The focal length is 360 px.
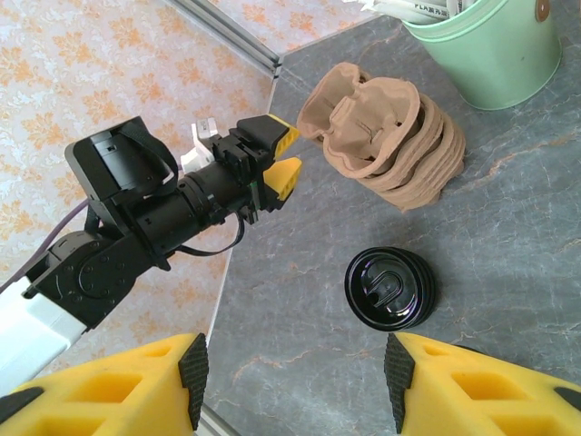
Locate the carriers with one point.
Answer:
[386,135]

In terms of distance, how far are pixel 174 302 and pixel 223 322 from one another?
122mm

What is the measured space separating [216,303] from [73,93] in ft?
1.463

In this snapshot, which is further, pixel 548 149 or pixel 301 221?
pixel 301 221

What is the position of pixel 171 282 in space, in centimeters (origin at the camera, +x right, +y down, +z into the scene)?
(-24.3, 13.4, 69.9)

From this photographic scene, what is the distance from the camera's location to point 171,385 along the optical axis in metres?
0.070

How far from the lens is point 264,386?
541mm

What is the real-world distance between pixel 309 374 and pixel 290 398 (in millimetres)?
49

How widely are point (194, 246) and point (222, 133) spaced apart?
246 mm

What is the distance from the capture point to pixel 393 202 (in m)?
0.386

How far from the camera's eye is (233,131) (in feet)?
1.225

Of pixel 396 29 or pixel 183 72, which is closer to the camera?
pixel 396 29

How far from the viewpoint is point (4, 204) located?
20.29 inches

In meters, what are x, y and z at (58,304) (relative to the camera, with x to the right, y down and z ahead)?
(-0.174, 0.066, 0.259)

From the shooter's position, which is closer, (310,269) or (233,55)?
(310,269)

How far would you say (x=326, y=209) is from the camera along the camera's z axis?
0.549 meters

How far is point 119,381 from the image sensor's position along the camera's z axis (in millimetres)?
71

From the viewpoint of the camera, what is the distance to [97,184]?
0.894 feet
